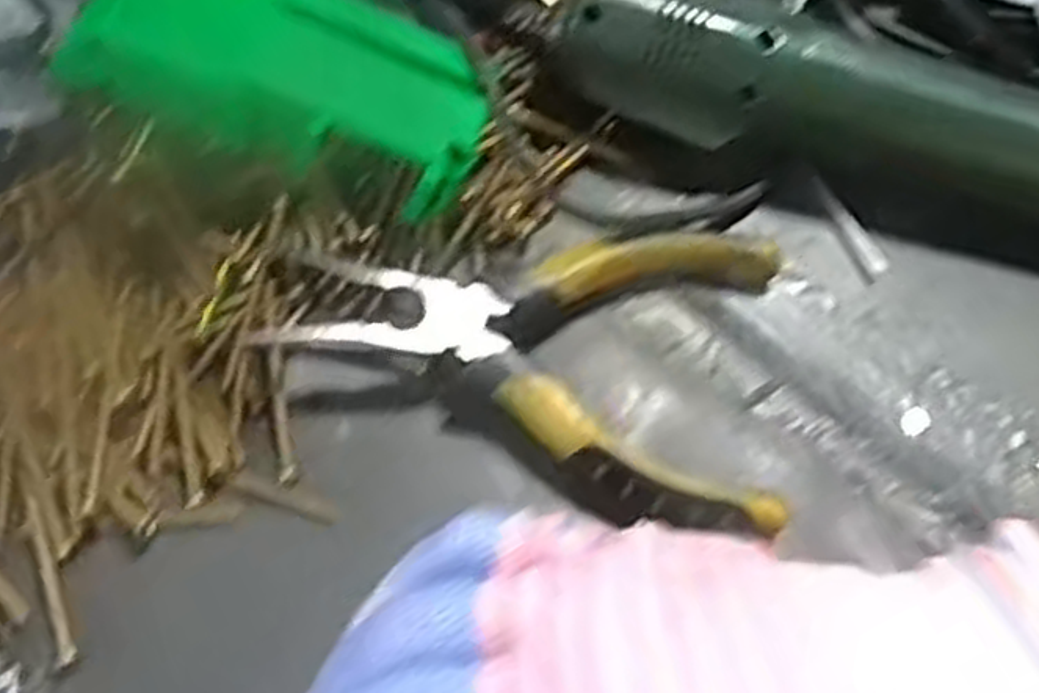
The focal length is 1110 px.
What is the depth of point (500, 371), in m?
0.30
